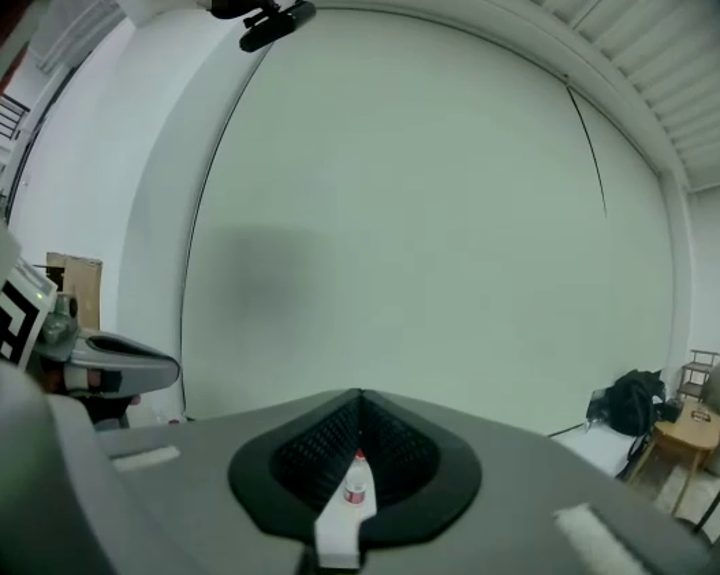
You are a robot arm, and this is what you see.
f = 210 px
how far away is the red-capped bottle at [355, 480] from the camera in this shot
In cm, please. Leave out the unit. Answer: 40.8
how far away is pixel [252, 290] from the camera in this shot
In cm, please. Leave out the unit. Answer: 53.0
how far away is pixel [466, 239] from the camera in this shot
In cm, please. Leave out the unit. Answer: 56.7
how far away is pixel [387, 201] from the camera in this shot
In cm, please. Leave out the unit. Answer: 55.9
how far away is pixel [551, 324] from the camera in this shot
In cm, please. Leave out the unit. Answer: 57.5
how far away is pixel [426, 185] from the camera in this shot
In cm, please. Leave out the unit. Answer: 56.8
